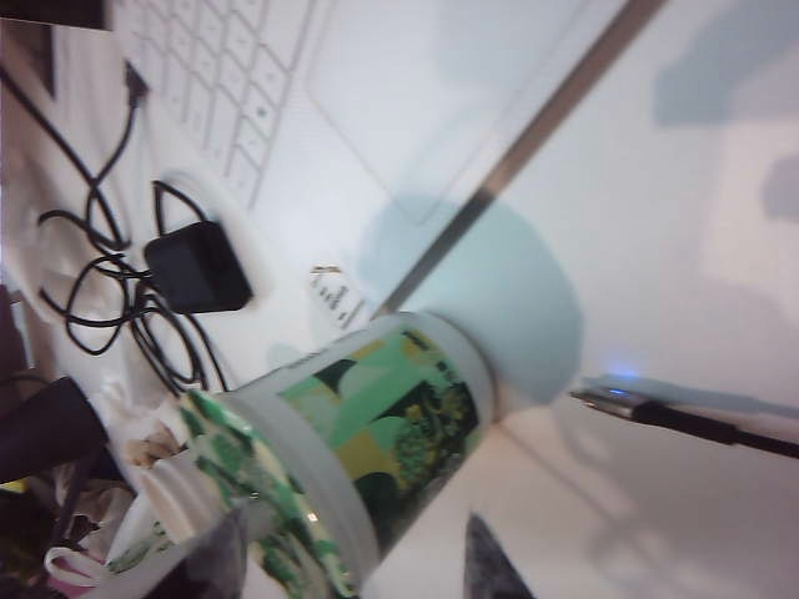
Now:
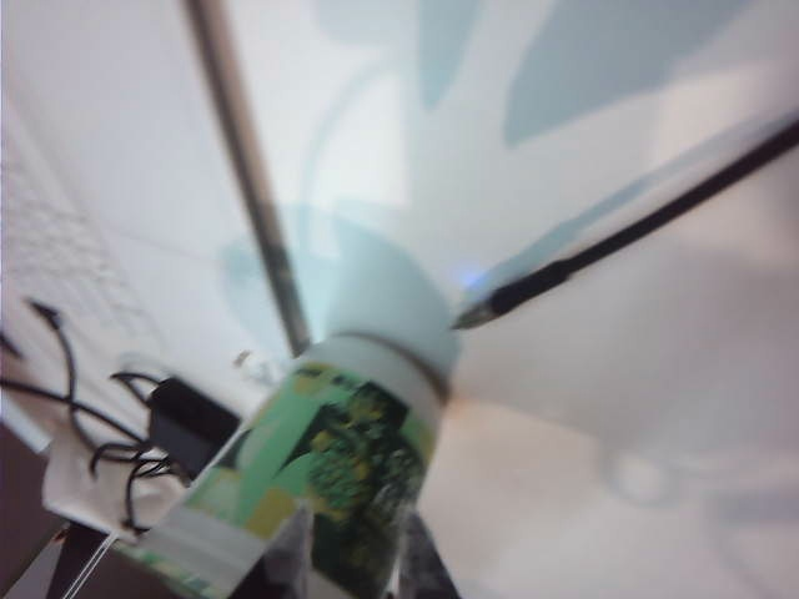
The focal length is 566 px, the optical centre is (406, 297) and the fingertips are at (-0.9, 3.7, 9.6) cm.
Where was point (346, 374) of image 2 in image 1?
[449, 365]
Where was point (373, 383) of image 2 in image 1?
[466, 386]
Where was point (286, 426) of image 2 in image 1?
[389, 380]
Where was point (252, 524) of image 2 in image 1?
[341, 454]
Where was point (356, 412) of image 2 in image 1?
[446, 404]
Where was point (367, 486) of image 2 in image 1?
[428, 471]
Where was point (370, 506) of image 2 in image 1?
[423, 489]
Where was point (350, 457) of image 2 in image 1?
[428, 440]
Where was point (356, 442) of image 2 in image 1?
[437, 430]
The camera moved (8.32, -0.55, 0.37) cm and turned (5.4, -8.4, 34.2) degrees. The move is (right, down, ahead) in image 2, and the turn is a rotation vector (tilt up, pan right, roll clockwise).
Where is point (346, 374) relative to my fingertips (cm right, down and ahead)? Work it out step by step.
Match in image 1: (449, 365)
Lens distortion: small
With the camera's turn undone = (449, 365) rotated by (-5.4, 8.4, -34.2) degrees = (579, 357)
Disparity in x = 579 - 346 = 233 px
Pixels from centre = 579 - 406 = 173 px
Depth = (focal length · move right - pixels from centre · move ahead) / disparity = (566 · 8.32 - 173 · 0.37) / 233 = (4709.12 - 64.01) / 233 = 4645.11 / 233 = 19.9 cm
Right of the camera = (x - centre x) · depth / focal length = (346 - 406) · 19.9 / 566 = -2.1 cm
Down from the camera = (y - centre y) · depth / focal length = (374 - 297) · 19.9 / 566 = 2.7 cm
Offset = (right, down, depth) - fingertips = (-2.1, 2.7, 19.9) - (-0.9, 3.7, 9.6) = (-1.2, -1.0, 10.3) cm
Is that point where the fingertips would close? no
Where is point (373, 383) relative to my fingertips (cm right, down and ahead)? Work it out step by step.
Match in image 1: (466, 386)
Lens distortion: small
With the camera's turn undone = (466, 386) rotated by (-5.4, 8.4, -34.2) degrees = (607, 366)
Disparity in x = 607 - 373 = 234 px
Pixels from centre = 607 - 406 = 201 px
Depth = (focal length · move right - pixels from centre · move ahead) / disparity = (566 · 8.32 - 201 · 0.37) / 234 = (4709.12 - 74.37) / 234 = 4634.75 / 234 = 19.8 cm
Right of the camera = (x - centre x) · depth / focal length = (373 - 406) · 19.8 / 566 = -1.2 cm
Down from the camera = (y - centre y) · depth / focal length = (383 - 297) · 19.8 / 566 = 3.0 cm
Offset = (right, down, depth) - fingertips = (-1.2, 3.0, 19.8) - (-0.9, 3.7, 9.6) = (-0.3, -0.7, 10.2) cm
Is that point where the fingertips would close? no
